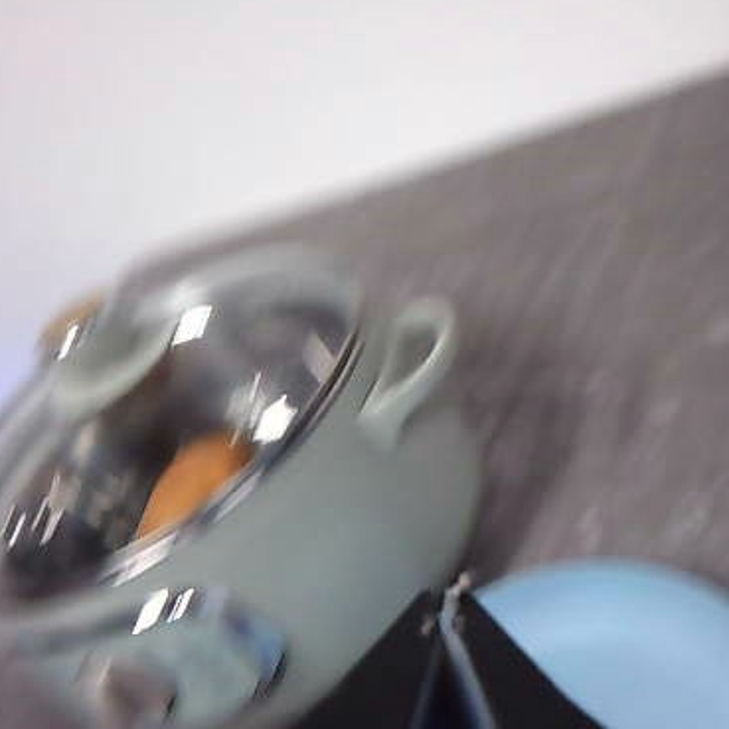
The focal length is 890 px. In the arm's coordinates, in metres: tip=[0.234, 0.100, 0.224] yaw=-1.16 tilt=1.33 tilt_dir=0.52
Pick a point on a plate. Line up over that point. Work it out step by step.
Plate: at (666, 684)
Where the gripper would land: below the image
Offset right in the image ≈ 0.003 m
Offset up in the image ≈ 0.133 m
Image right, in the arm's axes = (cos(yaw), sin(yaw)) = (cos(-1.16), sin(-1.16)) = (0.399, -0.917)
Image up, in the arm's axes = (-sin(yaw), cos(yaw)) = (0.917, 0.399)
Move = offset right · image right + offset up · image up = 0.003 · (0.399, -0.917) + 0.133 · (0.917, 0.399) = (0.123, 0.050) m
Target = tip + move = (0.234, 0.100) + (0.123, 0.050) = (0.357, 0.150) m
Length of the move = √(0.123² + 0.050²) = 0.133 m
Lined up to begin with (within 0.02 m)? 0.133 ≥ 0.02, so no
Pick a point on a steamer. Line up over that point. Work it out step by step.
Steamer: at (224, 494)
Where the gripper would land: below the image
Offset right in the image ≈ -0.127 m
Offset up in the image ≈ 0.172 m
Image right, in the arm's axes = (cos(yaw), sin(yaw)) = (cos(-1.16), sin(-1.16)) = (0.399, -0.917)
Image up, in the arm's axes = (-sin(yaw), cos(yaw)) = (0.917, 0.399)
Move = offset right · image right + offset up · image up = -0.127 · (0.399, -0.917) + 0.172 · (0.917, 0.399) = (0.107, 0.185) m
Target = tip + move = (0.234, 0.100) + (0.107, 0.185) = (0.341, 0.285) m
Length of the move = √(0.107² + 0.185²) = 0.214 m
Lined up to begin with (within 0.02 m)? 0.214 ≥ 0.02, so no
